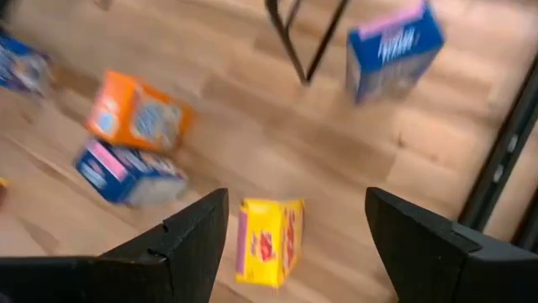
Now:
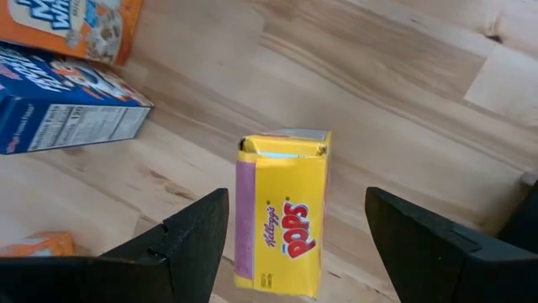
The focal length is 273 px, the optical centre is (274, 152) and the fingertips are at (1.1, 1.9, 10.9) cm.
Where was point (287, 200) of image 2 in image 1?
[262, 231]
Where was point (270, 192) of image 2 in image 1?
[254, 227]
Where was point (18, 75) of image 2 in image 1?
[130, 163]
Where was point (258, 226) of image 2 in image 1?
[247, 244]
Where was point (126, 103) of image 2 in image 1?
[177, 178]
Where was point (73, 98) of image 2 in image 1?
[151, 175]
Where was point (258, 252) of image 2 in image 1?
[247, 258]
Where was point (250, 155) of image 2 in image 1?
[246, 209]
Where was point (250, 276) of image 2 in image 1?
[242, 272]
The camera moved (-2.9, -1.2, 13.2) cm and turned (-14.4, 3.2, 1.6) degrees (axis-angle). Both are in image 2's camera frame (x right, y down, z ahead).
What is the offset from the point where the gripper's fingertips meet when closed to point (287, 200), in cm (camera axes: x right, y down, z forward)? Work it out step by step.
In image 1: (262, 231)
Lens distortion: small
Corrected for the turn = (262, 231) rotated by (14.4, -3.2, -1.6) degrees = (249, 161)
Parallax in y = 161 - 200 = -39 px
Pixels from centre = 161 - 152 = 9 px
Depth = (focal length * move down - pixels from centre * move ahead) / parallax = (273 * (-1.2) - 9 * 13.2) / (-39) = (-327.6 - 118.8) / (-39) = -446.4 / (-39) = 11.4 cm
Right of the camera = (x - centre x) * depth / focal length = (287 - 274) * 11.4 / 273 = 0.5 cm
Down from the camera = (y - centre y) * depth / focal length = (200 - 152) * 11.4 / 273 = 2.0 cm
Offset = (right, down, depth) - fingertips = (0.5, 2.0, 11.4) - (1.1, 1.9, 10.9) = (-0.6, 0.1, 0.5) cm
Would closing now pinch that exact spot? yes
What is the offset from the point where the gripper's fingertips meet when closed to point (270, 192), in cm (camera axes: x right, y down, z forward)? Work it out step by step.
In image 1: (254, 227)
Lens distortion: small
Corrected for the turn = (254, 227) rotated by (14.4, -3.2, -1.6) degrees = (241, 157)
Parallax in y = 157 - 192 = -35 px
Pixels from centre = 157 - 152 = 5 px
Depth = (focal length * move down - pixels from centre * move ahead) / parallax = (273 * (-1.2) - 5 * 13.2) / (-35) = (-327.6 - 66) / (-35) = -393.6 / (-35) = 11.2 cm
Right of the camera = (x - centre x) * depth / focal length = (270 - 274) * 11.2 / 273 = -0.2 cm
Down from the camera = (y - centre y) * depth / focal length = (192 - 152) * 11.2 / 273 = 1.6 cm
Offset = (right, down, depth) - fingertips = (-0.2, 1.6, 11.2) - (1.1, 1.9, 10.9) = (-1.3, -0.3, 0.3) cm
Would closing now pinch that exact spot? yes
